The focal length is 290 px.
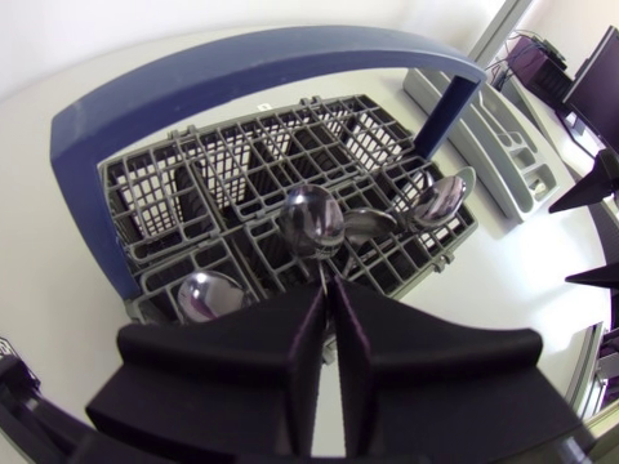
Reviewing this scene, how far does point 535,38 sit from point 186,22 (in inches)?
56.55

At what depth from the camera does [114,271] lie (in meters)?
0.089

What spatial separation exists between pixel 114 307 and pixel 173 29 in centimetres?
49.1

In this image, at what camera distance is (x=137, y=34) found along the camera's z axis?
1.204ft

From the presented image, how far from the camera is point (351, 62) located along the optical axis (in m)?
0.074

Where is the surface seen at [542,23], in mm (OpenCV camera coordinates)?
(1582, -1405, 1120)

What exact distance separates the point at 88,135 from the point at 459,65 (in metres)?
0.148

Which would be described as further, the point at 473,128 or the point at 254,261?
the point at 473,128

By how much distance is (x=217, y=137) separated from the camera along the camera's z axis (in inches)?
6.61

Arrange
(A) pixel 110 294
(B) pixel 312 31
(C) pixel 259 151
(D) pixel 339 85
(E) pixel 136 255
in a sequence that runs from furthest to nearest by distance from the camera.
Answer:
1. (D) pixel 339 85
2. (A) pixel 110 294
3. (C) pixel 259 151
4. (E) pixel 136 255
5. (B) pixel 312 31

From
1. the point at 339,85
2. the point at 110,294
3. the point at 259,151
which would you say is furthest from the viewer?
the point at 339,85

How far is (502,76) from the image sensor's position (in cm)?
103.5

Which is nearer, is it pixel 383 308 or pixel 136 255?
pixel 383 308

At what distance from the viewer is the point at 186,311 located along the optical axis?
0.364ft

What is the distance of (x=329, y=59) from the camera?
0.224ft

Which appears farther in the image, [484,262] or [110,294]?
[484,262]

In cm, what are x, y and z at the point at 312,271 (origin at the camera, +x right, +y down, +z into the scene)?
(0.1, 1.9, 13.8)

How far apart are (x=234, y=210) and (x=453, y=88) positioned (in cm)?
15.2

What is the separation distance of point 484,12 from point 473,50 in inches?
17.94

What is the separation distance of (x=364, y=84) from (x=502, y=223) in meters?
0.334

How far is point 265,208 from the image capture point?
0.491 ft

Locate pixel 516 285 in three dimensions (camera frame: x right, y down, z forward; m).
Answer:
(0.290, 0.082, 0.334)

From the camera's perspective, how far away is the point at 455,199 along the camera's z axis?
0.147 metres
